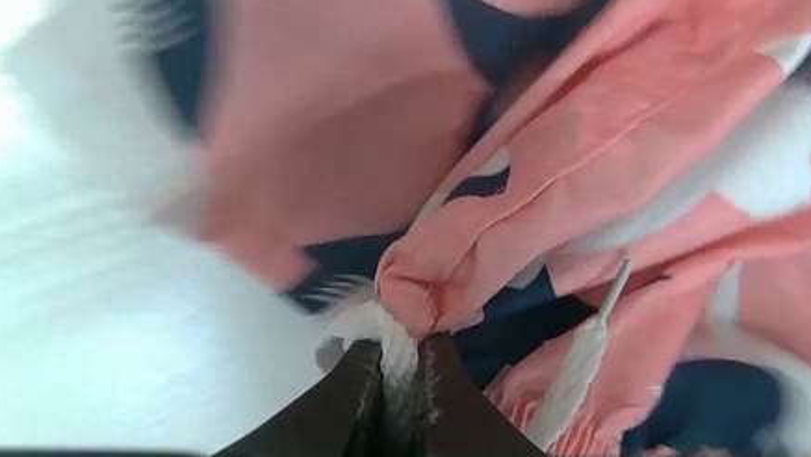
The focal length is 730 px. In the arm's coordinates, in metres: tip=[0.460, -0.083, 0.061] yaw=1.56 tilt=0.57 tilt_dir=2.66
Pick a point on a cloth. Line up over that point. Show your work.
Cloth: pixel (518, 39)
Spot straight below the gripper: (376, 259)
Offset right in the image ≈ 0.033 m
Offset up in the image ≈ 0.051 m
Image right, in the arm's axes = (cos(yaw), sin(yaw)) = (cos(1.56), sin(1.56)) = (0.011, 1.000)
Image up, in the arm's axes = (-sin(yaw), cos(yaw)) = (-1.000, 0.011)
Move = offset right · image right + offset up · image up = 0.033 · (0.011, 1.000) + 0.051 · (-1.000, 0.011) = (-0.051, 0.034) m
Goal = tip + move = (0.460, -0.083) + (-0.051, 0.034) = (0.409, -0.049) m
Length of the move = √((-0.051)² + 0.034²) = 0.061 m
Lined up before moving (within 0.02 m)? 0.061 ≥ 0.02, so no
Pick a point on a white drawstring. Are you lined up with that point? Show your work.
White drawstring: pixel (563, 400)
Spot straight below the gripper: (376, 259)
Offset right in the image ≈ 0.032 m
Offset up in the image ≈ -0.020 m
Image right, in the arm's axes = (cos(yaw), sin(yaw)) = (cos(1.56), sin(1.56)) = (0.011, 1.000)
Image up, in the arm's axes = (-sin(yaw), cos(yaw)) = (-1.000, 0.011)
Move = offset right · image right + offset up · image up = 0.032 · (0.011, 1.000) + (-0.020) · (-1.000, 0.011) = (0.020, 0.032) m
Goal = tip + move = (0.460, -0.083) + (0.020, 0.032) = (0.480, -0.051) m
Length of the move = √(0.020² + 0.032²) = 0.038 m
Lined up (within 0.02 m)? 0.038 ≥ 0.02, so no
